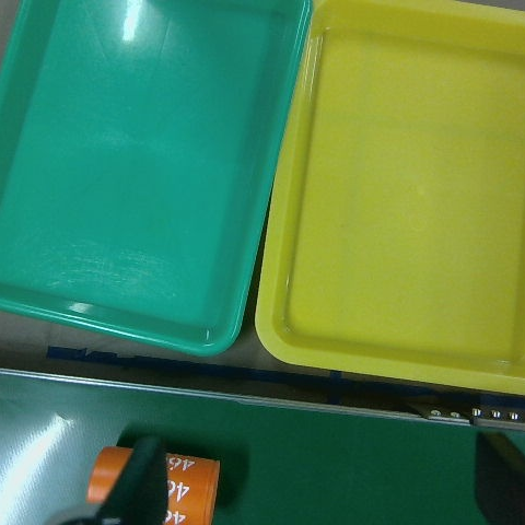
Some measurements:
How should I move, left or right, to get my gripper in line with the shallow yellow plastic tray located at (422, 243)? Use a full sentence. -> Relative to the end effector, the shallow yellow plastic tray falls on the right.
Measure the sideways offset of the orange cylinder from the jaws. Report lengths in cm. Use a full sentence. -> The horizontal offset in the image from the tool tip to the orange cylinder is 6.9 cm to the left.
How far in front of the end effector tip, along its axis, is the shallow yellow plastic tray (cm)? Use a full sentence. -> In the pointing direction, the distance still to close between the jaws and the shallow yellow plastic tray is 29.6 cm.
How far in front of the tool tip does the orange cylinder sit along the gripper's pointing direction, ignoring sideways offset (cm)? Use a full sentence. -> The along-axis distance from the fingertips to the orange cylinder works out to 16.6 cm.
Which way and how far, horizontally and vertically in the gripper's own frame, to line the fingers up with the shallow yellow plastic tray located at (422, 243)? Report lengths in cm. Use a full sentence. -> The sideways and vertical offset from the gripper's axis to the shallow yellow plastic tray located at (422, 243) is 11.3 cm to the right and 4.2 cm up.
